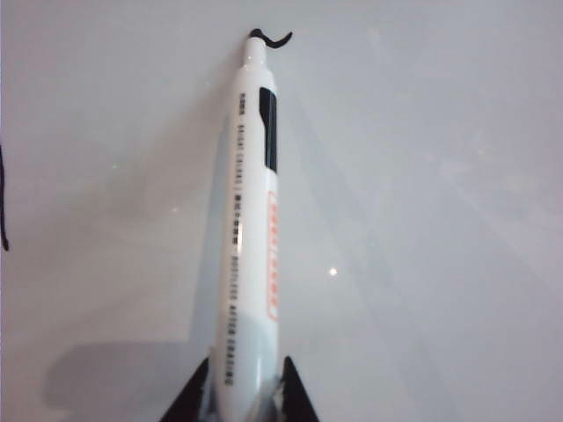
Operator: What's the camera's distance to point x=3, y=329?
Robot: 208 mm.
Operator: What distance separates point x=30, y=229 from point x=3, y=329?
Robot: 59 mm.
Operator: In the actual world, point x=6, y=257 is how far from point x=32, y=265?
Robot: 13 mm.
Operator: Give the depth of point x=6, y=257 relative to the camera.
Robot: 196 mm.
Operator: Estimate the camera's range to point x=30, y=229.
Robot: 195 mm.
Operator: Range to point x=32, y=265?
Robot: 196 mm.
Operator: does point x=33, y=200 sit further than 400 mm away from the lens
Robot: No.
